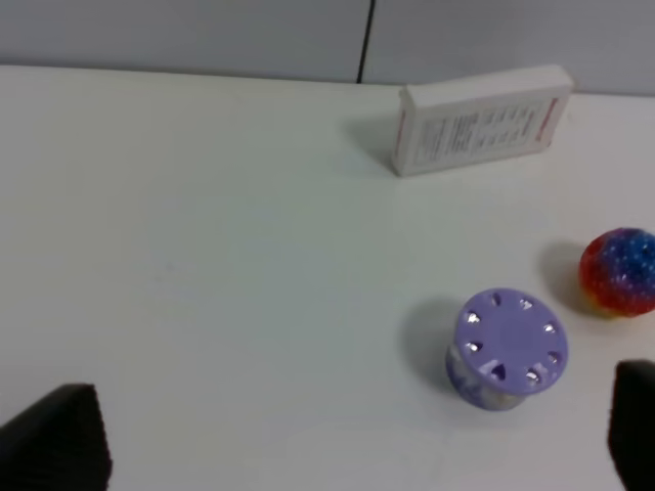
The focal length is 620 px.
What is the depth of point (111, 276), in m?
0.45
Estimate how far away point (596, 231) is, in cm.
53.8
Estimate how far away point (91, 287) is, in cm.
44.2
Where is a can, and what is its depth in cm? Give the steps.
Pixel: (507, 349)
Edge pixels: (448, 376), (556, 317)
Span in pixels = √((556 − 448)² + (376 − 317)²) = 123 px
Real span ≈ 8.2 cm
Depth = focal length × real span / span in pixels = 620 × 8.2 / 123 = 41.3 cm
